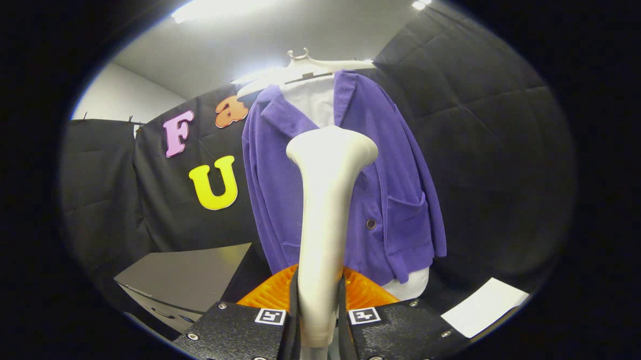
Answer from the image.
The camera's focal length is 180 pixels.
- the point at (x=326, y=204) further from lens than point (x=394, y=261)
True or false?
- False.
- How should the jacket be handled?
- Gently, without snagging or pulling the fabric.
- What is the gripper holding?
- It is holding a long white object with a flared end.
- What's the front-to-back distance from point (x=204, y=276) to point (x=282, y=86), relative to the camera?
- 9.2 cm.
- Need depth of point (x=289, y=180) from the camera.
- 34.6 cm.
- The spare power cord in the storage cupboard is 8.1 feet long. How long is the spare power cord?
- 8.1 feet
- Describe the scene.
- A purple jacket with a white garment beneath it hangs on a white hanger in front of black fabric. Colourful letters are attached to the fabric on the left, with a dark box below them. In the foreground, a gripper holds a long white object with a flared end.
